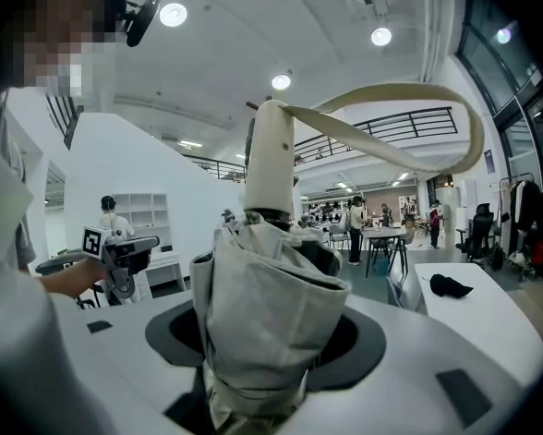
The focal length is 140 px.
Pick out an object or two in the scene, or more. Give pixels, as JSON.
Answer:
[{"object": "pale grey folded cloth umbrella", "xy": [268, 292]}]

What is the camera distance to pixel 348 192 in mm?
5937

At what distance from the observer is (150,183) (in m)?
1.955

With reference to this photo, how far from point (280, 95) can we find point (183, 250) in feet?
17.341

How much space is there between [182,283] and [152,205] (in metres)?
1.457

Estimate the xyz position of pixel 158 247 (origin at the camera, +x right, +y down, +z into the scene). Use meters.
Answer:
(-2.052, 0.549, 2.068)

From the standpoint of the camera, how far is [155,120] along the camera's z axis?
158.20 inches

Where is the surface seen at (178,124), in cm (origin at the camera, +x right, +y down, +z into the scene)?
(-395.6, -407.4, 468.1)

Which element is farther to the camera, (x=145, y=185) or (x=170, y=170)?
(x=170, y=170)

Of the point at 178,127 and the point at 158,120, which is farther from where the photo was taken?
the point at 178,127

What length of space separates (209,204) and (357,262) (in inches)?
135.55

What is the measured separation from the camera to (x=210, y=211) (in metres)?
2.987

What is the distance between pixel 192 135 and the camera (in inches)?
221.06

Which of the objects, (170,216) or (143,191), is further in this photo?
(170,216)

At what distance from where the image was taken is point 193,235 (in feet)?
8.614

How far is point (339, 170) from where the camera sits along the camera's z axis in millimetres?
3427

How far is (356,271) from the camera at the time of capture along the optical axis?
2.278 meters

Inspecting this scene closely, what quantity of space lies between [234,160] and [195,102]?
391.4cm
